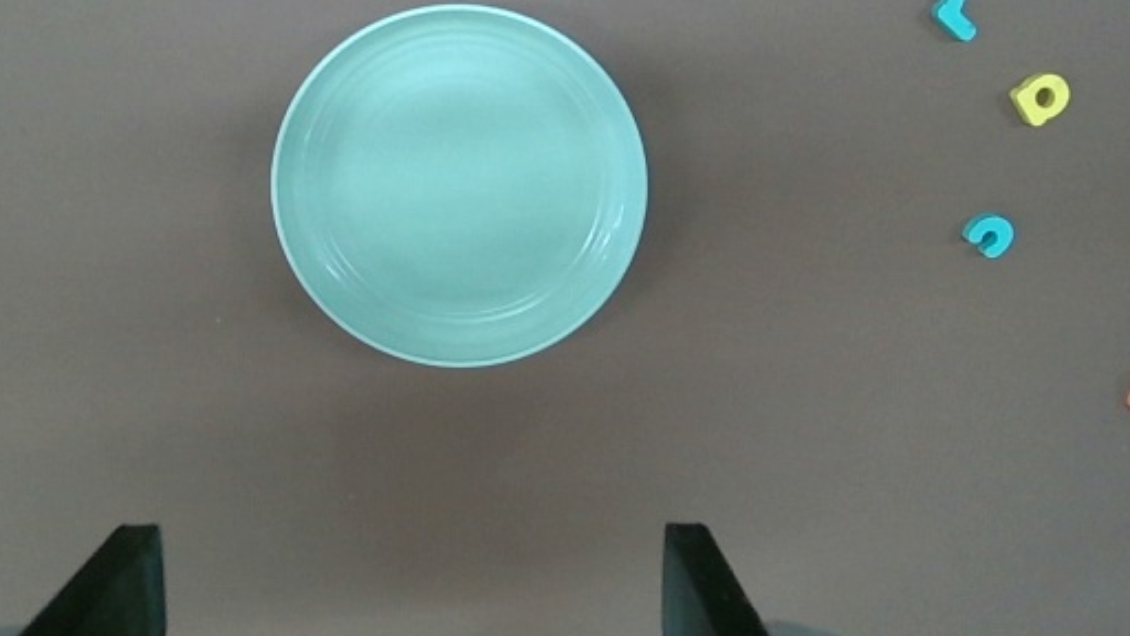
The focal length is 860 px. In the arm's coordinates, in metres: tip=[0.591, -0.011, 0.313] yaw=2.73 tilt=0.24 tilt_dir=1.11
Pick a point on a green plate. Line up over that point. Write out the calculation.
Green plate: pixel (459, 177)
Where the gripper would land: (456, 151)
Gap right in the picture ≈ 0.002 m
Gap up in the picture ≈ -0.014 m
Picture right, in the arm's axes = (cos(yaw), sin(yaw)) = (cos(2.73), sin(2.73)) = (-0.916, 0.400)
Picture up, in the arm's axes = (-sin(yaw), cos(yaw)) = (-0.400, -0.916)
Move = gap right × picture right + gap up × picture up = 0.002 × (-0.916, 0.400) + (-0.014) × (-0.400, -0.916) = (0.004, 0.014) m
Goal = tip + move = (0.591, -0.011) + (0.004, 0.014) = (0.595, 0.003) m
Distance to move = √(0.004² + 0.014²) = 0.015 m
Lined up already (within 0.02 m)? 0.015 < 0.02, so yes
